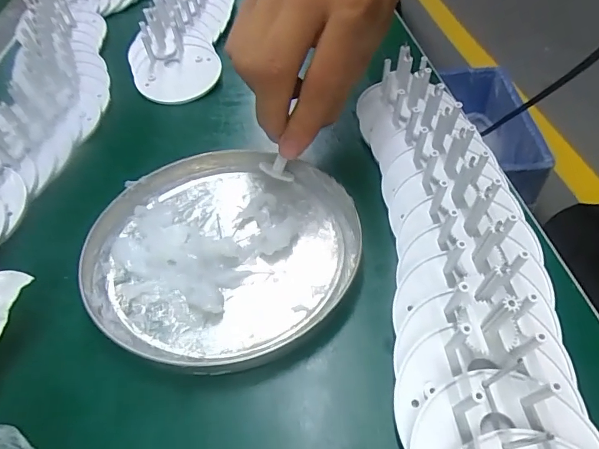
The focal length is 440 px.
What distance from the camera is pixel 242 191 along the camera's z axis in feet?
0.80

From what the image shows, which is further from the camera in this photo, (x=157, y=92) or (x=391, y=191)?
(x=157, y=92)

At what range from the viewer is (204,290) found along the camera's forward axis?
0.615 feet

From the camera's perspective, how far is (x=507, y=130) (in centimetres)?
114.6

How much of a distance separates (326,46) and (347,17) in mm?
15

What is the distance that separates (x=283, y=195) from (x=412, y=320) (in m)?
0.10

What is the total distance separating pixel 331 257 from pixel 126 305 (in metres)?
0.10

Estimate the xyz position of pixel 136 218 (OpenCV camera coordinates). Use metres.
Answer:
(-0.085, -0.003, 0.228)

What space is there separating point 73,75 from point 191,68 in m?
0.08

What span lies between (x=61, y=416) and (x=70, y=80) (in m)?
0.23

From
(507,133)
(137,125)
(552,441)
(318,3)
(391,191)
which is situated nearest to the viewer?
(552,441)

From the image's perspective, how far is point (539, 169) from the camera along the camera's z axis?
35.74 inches

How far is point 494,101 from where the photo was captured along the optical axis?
1.22 meters

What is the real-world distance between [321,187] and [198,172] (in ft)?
0.24

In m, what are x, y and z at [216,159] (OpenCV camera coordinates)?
(-0.048, -0.037, 0.252)

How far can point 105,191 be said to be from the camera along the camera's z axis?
0.25m

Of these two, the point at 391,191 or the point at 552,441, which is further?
the point at 391,191

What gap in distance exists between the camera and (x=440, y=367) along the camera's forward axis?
0.16 m

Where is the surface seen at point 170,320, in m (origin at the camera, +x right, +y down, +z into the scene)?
(-0.055, 0.041, 0.186)

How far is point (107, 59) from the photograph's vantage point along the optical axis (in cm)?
33.8

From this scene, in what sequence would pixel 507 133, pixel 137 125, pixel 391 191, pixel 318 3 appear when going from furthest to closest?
pixel 507 133
pixel 137 125
pixel 391 191
pixel 318 3

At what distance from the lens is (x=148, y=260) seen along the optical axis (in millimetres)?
205

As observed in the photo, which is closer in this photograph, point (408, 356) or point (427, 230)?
point (408, 356)
